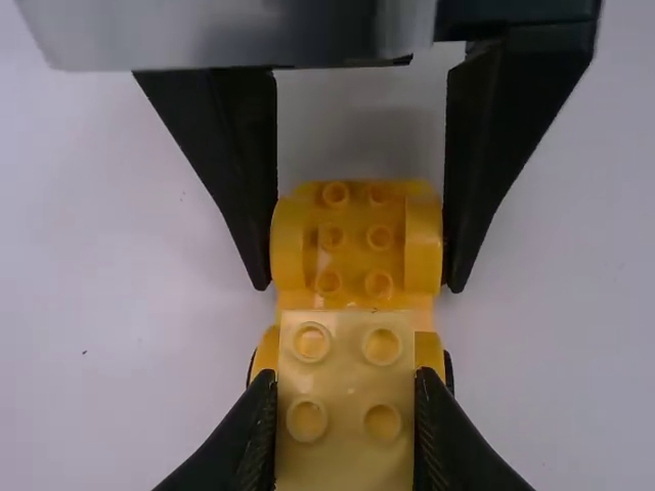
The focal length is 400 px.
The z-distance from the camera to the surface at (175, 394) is 148 mm.
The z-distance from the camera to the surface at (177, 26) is 45 mm.
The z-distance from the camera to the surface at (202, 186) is 177 mm.
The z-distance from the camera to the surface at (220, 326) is 154 mm.
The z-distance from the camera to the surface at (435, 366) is 109 mm.
